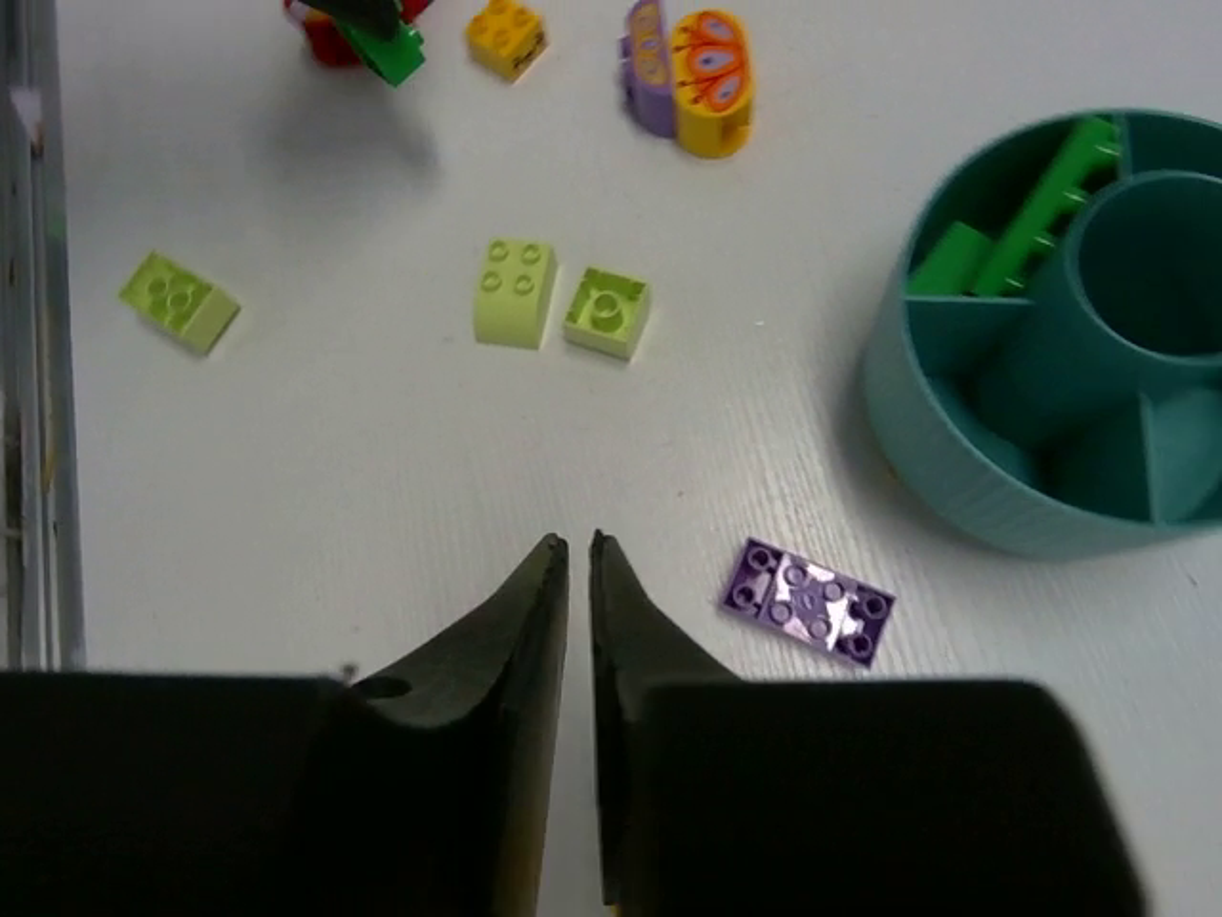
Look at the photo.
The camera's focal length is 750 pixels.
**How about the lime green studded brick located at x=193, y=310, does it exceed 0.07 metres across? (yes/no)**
No

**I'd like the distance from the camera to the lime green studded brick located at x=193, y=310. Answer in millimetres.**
374 millimetres

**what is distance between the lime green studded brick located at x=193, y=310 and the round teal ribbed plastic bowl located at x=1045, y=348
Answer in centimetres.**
37.9 centimetres

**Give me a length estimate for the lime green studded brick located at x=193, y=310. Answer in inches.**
2.1 inches

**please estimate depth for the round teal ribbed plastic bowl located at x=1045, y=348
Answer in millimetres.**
241 millimetres

